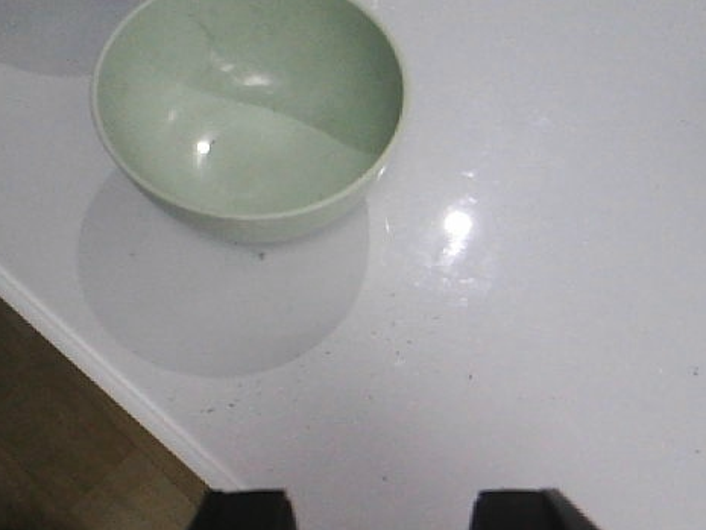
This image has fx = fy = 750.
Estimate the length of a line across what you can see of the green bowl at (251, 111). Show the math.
Physical size ≈ 12.6 cm
Edges: (94, 119), (398, 119)
Size in pixels = 398 − 94 = 304 px
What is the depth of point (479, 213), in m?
0.376
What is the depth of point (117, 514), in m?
1.040
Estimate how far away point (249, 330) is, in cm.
34.1
